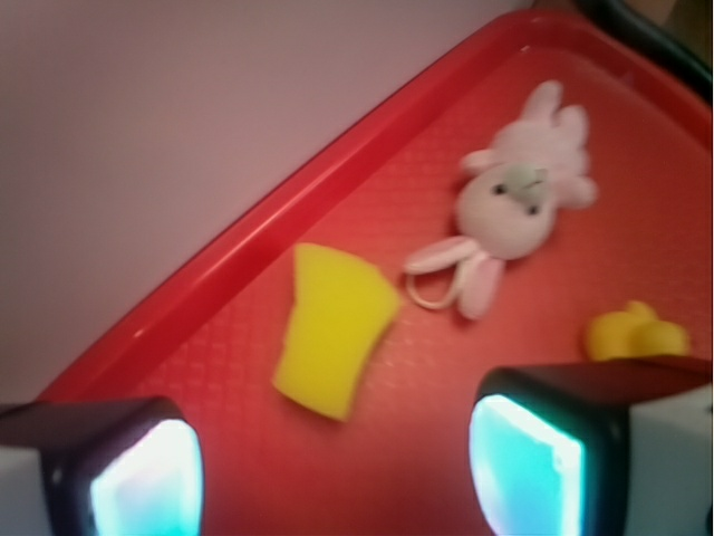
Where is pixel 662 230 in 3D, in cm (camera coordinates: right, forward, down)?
(16.0, 16.9, -2.1)

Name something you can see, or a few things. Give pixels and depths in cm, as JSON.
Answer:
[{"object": "yellow wedge", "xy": [333, 328], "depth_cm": 13.9}]

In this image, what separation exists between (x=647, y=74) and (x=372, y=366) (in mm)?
230

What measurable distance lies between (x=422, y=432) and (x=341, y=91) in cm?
14.5

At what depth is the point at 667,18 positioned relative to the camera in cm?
18.8

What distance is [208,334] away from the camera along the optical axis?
15.8cm

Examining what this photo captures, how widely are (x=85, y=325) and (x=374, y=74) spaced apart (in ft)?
0.524

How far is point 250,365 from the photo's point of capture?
0.153m

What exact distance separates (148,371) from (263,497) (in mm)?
69

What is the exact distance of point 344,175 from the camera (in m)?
0.174

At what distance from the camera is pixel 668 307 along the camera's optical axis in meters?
0.156

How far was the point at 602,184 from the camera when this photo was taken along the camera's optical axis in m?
0.179

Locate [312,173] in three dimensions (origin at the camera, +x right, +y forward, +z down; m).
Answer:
(-0.012, 0.169, -0.046)

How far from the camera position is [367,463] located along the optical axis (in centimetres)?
14.0

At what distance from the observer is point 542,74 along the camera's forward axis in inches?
8.04

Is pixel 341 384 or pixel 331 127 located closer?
pixel 341 384
